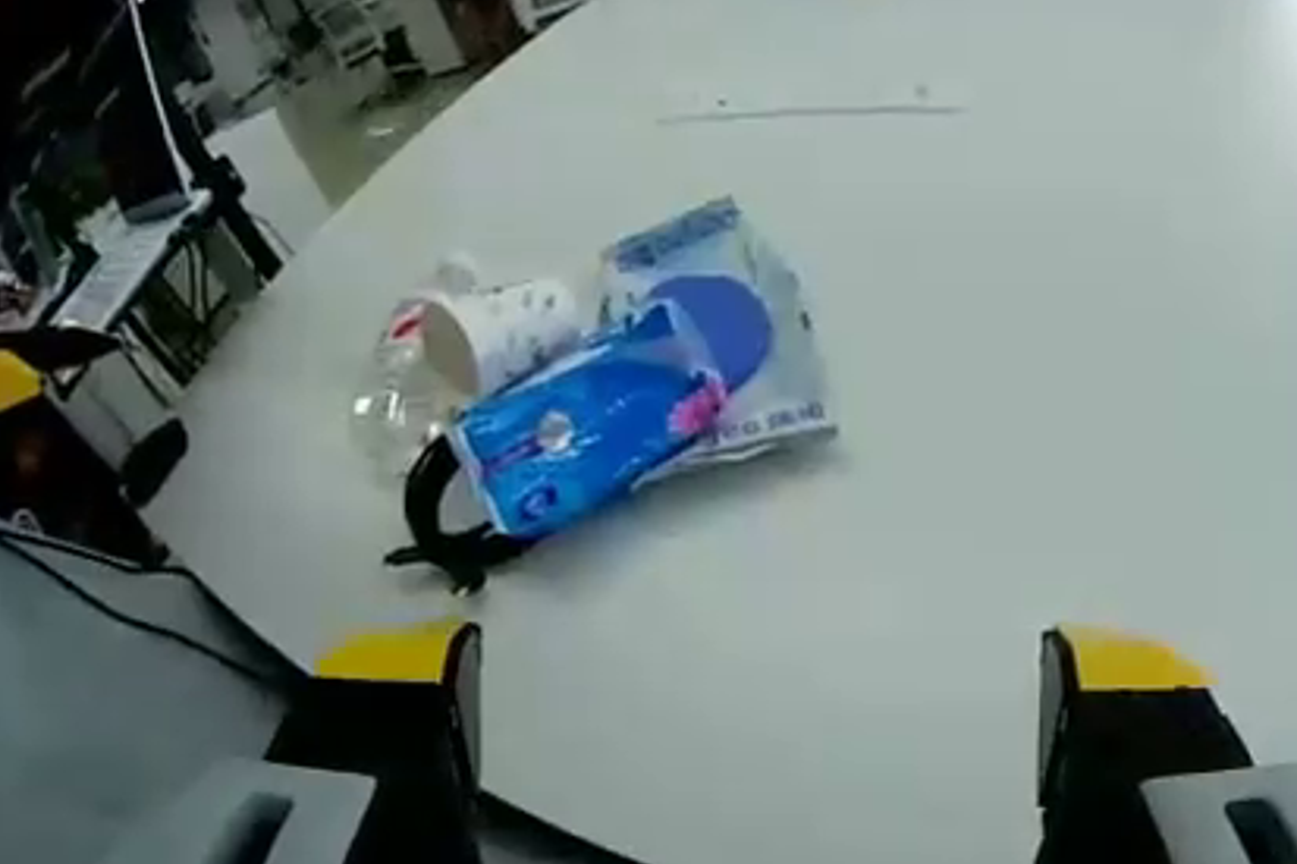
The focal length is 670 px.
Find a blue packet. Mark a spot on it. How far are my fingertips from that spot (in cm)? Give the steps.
Where the fingertips would meet: at (803, 622), depth: about 12.8 cm
Blue packet: at (566, 441), depth: about 31.2 cm
Forward = object depth - fingertip depth = 31.2 - 12.8 = 18.4 cm
Right of the fingertips: about -9.9 cm
Down from the fingertips: about -1.1 cm
Total distance = sqrt(forward^2 + right^2 + down^2) = sqrt(18.4^2 + (-9.9)^2 + (-1.1)^2) = 20.9 cm
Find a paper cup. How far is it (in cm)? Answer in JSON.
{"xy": [494, 334], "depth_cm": 34.8}
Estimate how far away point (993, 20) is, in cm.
66.9
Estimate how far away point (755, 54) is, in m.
0.717
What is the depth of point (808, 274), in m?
0.420
